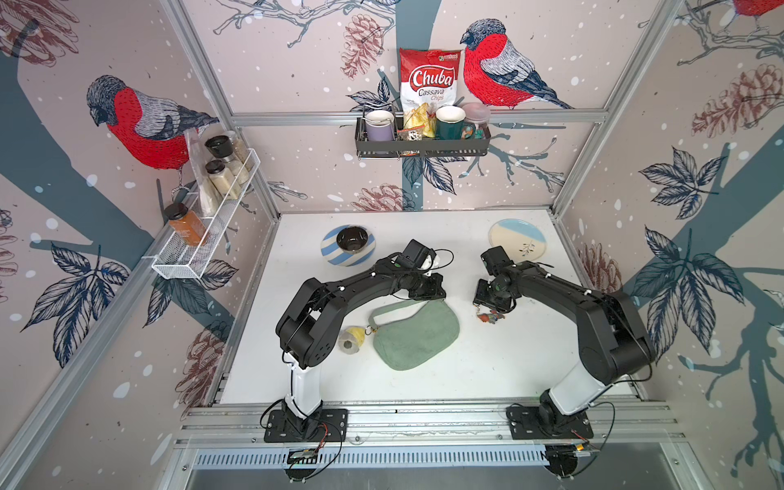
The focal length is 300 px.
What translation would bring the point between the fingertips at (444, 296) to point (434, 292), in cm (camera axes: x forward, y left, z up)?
-10.0, 4.1, 3.2
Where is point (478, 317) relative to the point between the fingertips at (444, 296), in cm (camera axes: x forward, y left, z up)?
3.6, -11.1, -7.2
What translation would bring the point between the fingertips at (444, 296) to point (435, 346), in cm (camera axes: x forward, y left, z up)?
-1.9, 2.8, -14.1
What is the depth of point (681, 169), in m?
0.719
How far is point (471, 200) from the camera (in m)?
1.255
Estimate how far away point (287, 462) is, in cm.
70.2
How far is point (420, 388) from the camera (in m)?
0.804
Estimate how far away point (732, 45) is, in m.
0.606
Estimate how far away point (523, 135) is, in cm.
105.3
